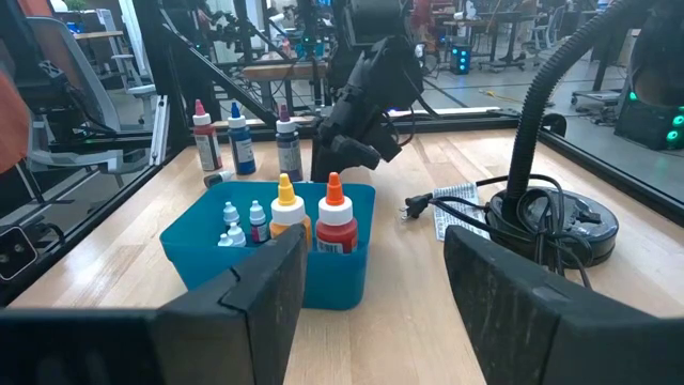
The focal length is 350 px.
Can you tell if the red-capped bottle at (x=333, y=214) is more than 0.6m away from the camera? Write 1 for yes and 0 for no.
0
